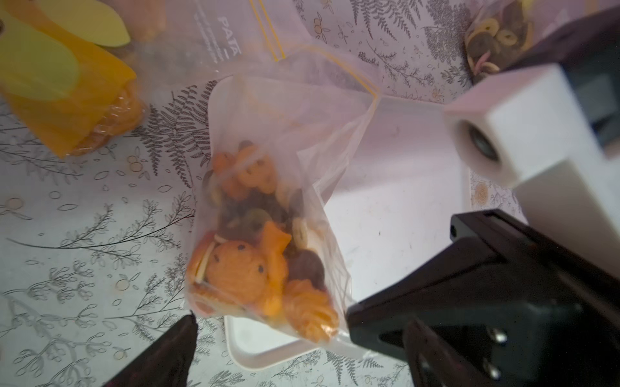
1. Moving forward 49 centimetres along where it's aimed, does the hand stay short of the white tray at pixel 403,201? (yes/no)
no
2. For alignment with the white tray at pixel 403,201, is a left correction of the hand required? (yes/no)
no
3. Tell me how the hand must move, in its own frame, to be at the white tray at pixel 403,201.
right by 13.9 centimetres, down by 4.8 centimetres and forward by 20.3 centimetres
